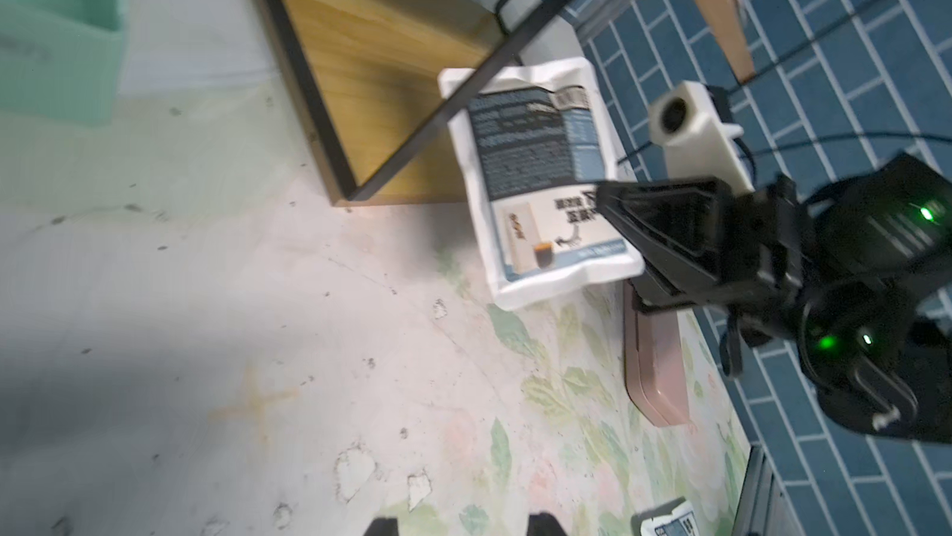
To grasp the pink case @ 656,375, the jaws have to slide right.
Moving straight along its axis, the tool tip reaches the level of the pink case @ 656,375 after 229 mm.
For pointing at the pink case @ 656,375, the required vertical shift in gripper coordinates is down.
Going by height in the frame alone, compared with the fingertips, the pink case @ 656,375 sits higher.
